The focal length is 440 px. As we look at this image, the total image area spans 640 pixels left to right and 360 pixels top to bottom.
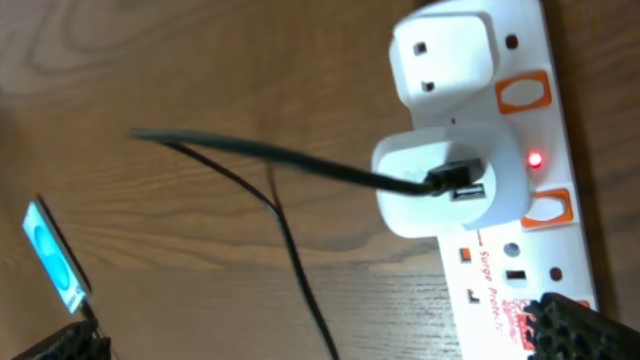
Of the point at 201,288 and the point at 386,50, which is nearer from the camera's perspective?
the point at 386,50

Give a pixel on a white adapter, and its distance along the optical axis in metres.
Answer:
(410, 210), 0.204 metres

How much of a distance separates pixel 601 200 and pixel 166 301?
0.374 m

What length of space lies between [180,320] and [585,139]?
37.0 centimetres

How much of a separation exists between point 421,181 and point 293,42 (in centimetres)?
14.4

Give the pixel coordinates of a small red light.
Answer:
(533, 158)

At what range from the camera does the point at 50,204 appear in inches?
20.56

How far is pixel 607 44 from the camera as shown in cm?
20.0

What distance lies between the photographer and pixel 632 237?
20.9cm

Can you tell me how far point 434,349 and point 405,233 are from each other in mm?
108

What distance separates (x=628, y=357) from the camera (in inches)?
2.64

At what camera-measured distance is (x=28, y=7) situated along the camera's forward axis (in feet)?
1.513

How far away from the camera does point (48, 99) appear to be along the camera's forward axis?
0.476m

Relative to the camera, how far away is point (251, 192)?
334mm

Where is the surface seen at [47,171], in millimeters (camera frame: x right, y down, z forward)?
(-332, -10, 511)

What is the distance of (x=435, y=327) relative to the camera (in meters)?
0.272

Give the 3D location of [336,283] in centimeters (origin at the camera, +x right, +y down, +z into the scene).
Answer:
(1.1, 7.2, 30.6)

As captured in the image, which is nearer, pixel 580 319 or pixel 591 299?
pixel 580 319

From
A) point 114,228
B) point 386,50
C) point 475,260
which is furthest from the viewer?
point 114,228
